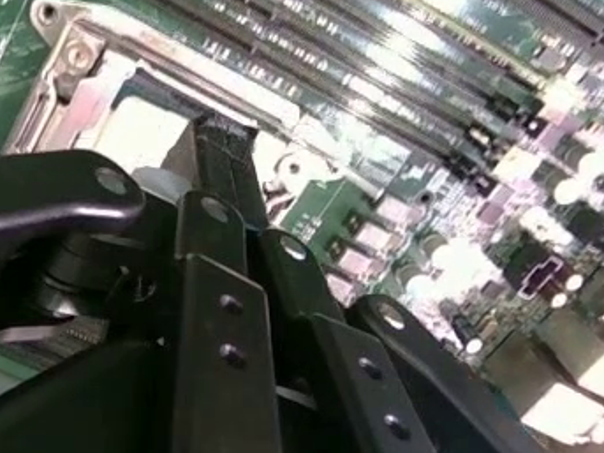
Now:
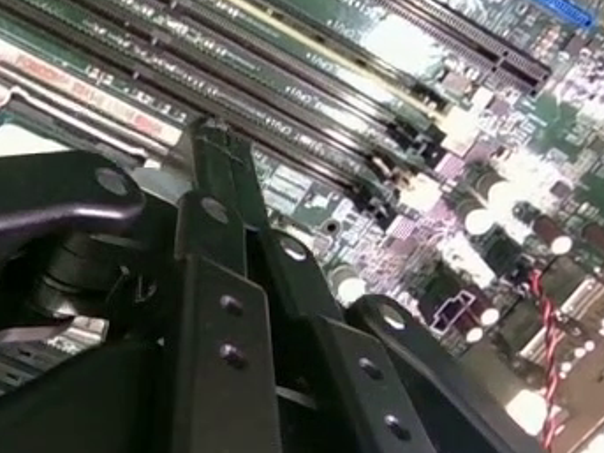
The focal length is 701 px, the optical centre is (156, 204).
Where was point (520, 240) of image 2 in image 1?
[601, 211]
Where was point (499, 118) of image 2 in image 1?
[589, 94]
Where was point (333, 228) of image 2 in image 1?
[427, 199]
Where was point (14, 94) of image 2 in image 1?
[139, 67]
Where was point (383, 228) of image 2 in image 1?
[480, 197]
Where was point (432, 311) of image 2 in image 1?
[519, 277]
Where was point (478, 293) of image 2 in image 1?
[563, 260]
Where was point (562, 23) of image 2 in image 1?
out of view
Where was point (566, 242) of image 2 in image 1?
out of view
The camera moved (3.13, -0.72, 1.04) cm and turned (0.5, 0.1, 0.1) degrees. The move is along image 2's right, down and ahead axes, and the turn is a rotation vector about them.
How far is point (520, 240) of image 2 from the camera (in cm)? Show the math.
In image 1: (601, 211)
Lens distortion: too large to triangulate
Estimated depth ~ 20.7 cm
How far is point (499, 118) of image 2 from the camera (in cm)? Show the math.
In image 1: (589, 94)
Lens distortion: too large to triangulate
Estimated depth ~ 19.2 cm
